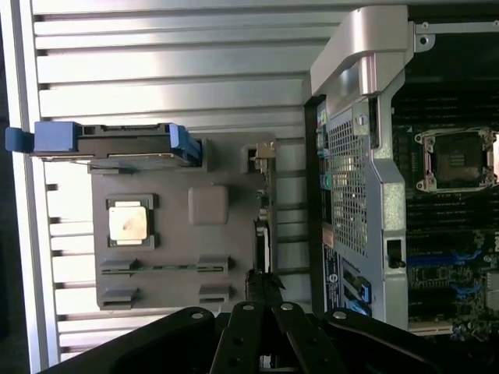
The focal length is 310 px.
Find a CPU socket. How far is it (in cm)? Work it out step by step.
Pixel: (458, 155)
Edges: (422, 162), (493, 160)
Apparent size = sqrt((493 - 422)^2 + (162 - 160)^2) = 71 px
True size: about 8.3 cm
Depth = focal length * true size / apparent size = 310 * 8.3 / 71 = 36.2 cm
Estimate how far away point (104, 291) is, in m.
0.365
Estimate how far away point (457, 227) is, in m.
0.361
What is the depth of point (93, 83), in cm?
36.6
